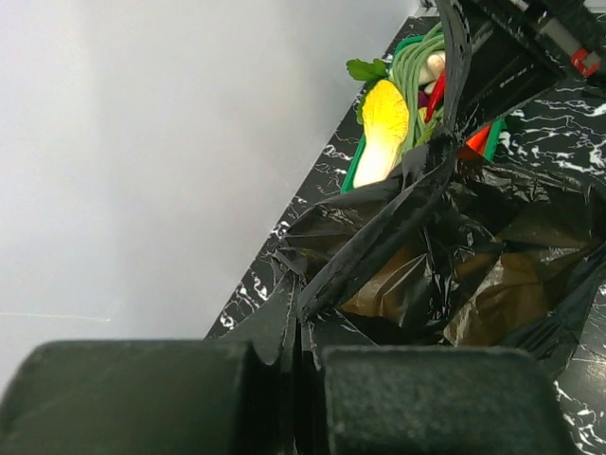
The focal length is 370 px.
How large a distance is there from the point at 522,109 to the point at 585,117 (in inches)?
3.66

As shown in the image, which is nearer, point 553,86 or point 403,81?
point 553,86

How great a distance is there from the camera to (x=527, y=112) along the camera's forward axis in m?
0.62

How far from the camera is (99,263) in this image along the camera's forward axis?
62.3 centimetres

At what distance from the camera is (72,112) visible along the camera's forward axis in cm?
51.7

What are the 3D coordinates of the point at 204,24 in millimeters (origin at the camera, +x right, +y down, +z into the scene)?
(-161, -333, 589)

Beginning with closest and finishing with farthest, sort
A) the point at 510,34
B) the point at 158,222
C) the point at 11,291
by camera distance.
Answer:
the point at 510,34 → the point at 11,291 → the point at 158,222

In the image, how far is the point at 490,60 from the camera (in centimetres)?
21.0

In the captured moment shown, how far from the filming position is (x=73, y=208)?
0.56m

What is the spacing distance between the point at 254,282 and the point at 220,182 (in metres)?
0.24

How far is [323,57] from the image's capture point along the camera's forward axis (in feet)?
2.52

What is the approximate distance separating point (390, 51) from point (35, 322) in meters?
0.90

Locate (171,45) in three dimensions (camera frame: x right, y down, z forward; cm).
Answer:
(-20.6, -28.9, 57.0)

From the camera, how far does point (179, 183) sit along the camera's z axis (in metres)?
0.67

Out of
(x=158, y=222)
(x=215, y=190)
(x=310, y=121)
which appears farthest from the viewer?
(x=310, y=121)

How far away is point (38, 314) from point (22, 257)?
105mm

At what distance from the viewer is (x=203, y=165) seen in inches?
26.83

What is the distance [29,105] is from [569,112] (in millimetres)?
792

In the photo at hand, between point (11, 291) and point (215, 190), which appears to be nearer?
point (11, 291)

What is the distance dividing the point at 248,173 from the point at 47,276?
390 mm

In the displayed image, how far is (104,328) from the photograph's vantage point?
0.68 meters

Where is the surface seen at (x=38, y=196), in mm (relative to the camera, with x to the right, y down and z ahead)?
(-385, -50, 529)

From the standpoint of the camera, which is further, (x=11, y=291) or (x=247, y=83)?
(x=247, y=83)
